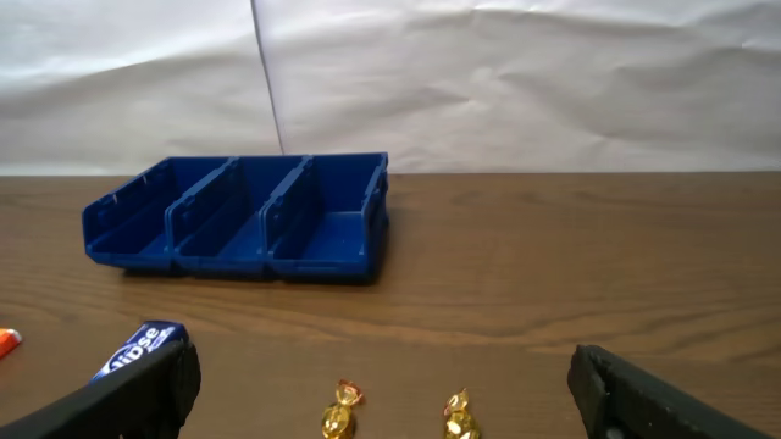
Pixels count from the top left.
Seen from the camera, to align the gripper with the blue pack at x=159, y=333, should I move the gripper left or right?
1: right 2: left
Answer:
2
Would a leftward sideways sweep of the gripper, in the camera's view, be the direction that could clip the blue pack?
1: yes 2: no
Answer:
1
